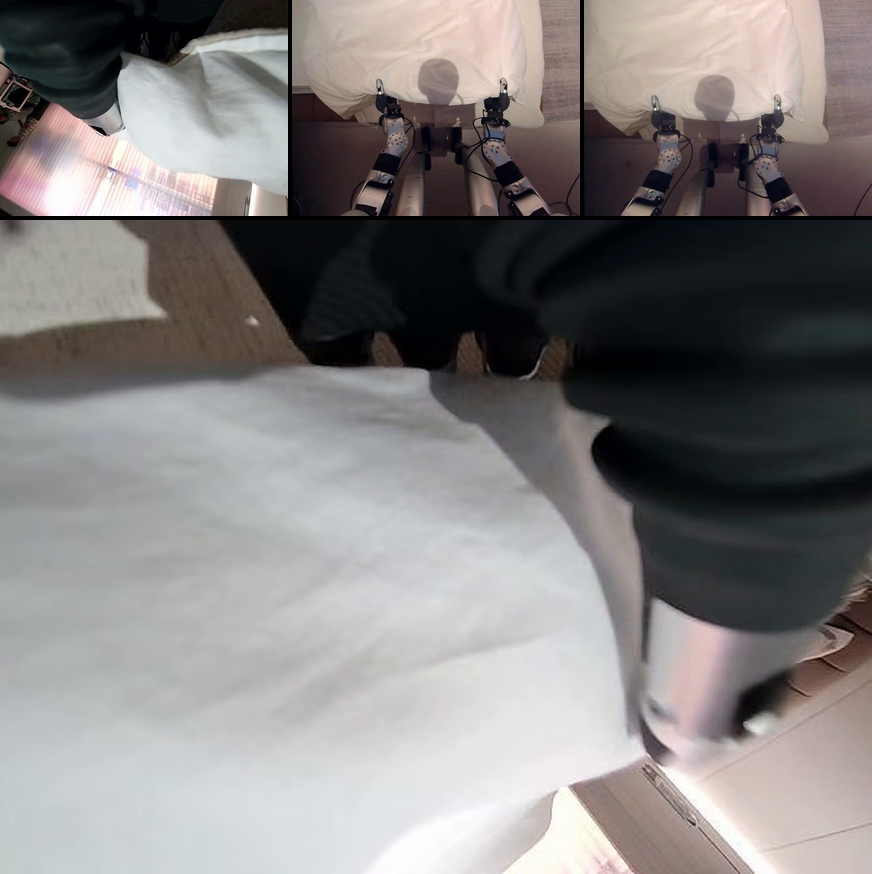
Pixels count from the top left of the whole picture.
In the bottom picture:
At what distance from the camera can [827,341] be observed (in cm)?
10.9

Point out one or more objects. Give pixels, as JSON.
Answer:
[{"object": "duvet", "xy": [273, 630]}]

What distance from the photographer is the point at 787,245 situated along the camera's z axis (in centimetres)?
10.0

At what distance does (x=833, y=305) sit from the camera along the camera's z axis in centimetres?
10.4

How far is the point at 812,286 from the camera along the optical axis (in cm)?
10.3
